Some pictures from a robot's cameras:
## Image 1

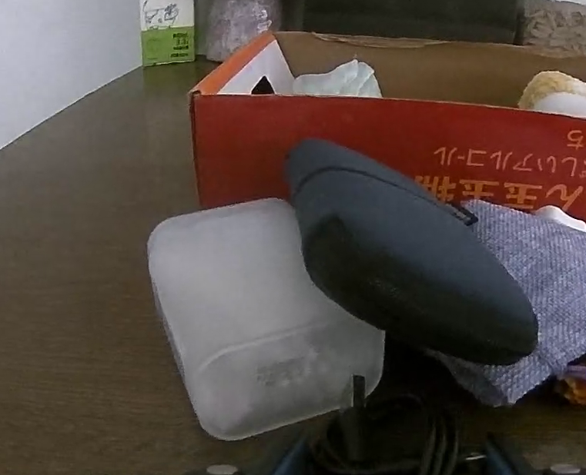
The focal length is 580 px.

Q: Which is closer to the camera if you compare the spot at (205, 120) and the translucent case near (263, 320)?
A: The translucent case near (263, 320).
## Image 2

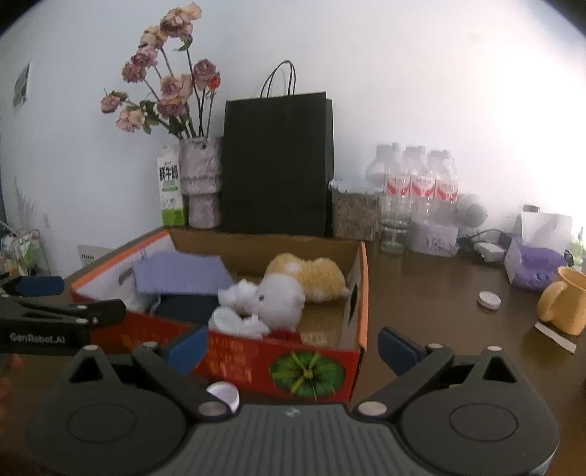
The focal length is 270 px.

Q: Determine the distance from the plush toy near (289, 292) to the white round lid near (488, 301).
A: About 31.2 cm.
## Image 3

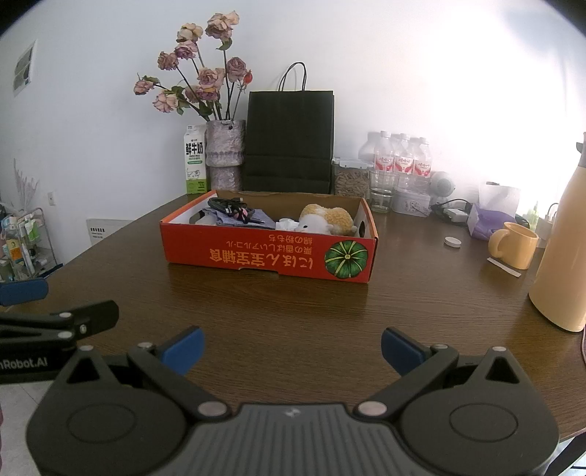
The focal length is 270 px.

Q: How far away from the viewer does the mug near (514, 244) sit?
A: About 44.3 cm.
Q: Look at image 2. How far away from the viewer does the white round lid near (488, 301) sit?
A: About 34.3 cm.
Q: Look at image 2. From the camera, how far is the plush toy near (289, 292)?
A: About 30.2 cm.
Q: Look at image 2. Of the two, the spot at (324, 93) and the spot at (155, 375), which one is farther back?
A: The spot at (324, 93).
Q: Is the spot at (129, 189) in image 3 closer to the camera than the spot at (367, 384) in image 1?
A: No.
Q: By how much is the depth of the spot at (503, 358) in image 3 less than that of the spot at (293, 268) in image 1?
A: 12.5 cm.
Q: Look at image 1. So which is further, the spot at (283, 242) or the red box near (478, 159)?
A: The red box near (478, 159).
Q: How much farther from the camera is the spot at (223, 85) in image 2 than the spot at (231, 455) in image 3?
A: 59.3 cm.
